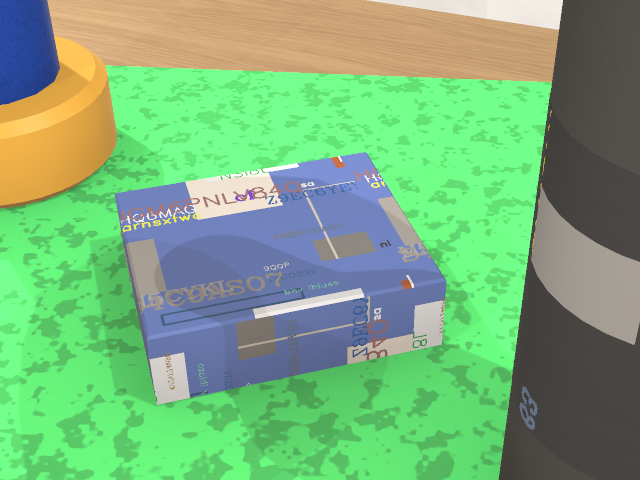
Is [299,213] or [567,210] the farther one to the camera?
[299,213]

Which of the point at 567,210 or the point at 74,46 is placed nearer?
the point at 567,210

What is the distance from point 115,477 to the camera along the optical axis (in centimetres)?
26.6

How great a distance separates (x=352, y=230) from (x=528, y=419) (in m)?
0.103

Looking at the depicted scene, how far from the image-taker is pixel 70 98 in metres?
0.364

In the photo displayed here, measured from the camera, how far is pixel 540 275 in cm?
20.4

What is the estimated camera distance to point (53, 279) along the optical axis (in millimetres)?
335

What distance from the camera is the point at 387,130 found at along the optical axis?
0.411m

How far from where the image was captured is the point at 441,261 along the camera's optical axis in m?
0.340

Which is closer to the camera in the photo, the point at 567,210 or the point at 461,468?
the point at 567,210

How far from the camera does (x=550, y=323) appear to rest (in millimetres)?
204

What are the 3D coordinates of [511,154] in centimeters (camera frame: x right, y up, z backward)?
(7.5, 3.4, -39.4)

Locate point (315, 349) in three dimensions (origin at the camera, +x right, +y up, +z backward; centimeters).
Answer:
(-0.1, -3.2, -29.1)

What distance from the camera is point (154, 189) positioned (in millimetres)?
330

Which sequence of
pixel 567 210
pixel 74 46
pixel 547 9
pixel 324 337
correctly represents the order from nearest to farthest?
pixel 567 210, pixel 324 337, pixel 74 46, pixel 547 9

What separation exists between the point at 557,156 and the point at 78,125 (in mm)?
224

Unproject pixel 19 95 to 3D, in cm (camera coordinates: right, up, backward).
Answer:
(-10.9, 5.2, -36.3)

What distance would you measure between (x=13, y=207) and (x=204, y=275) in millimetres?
113

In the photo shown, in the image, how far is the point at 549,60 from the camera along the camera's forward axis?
0.461 m

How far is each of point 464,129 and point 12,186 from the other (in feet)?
0.587

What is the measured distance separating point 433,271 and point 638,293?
4.46 inches

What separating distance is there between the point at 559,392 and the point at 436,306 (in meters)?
0.089

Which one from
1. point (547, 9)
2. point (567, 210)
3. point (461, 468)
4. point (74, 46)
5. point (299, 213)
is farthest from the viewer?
point (547, 9)
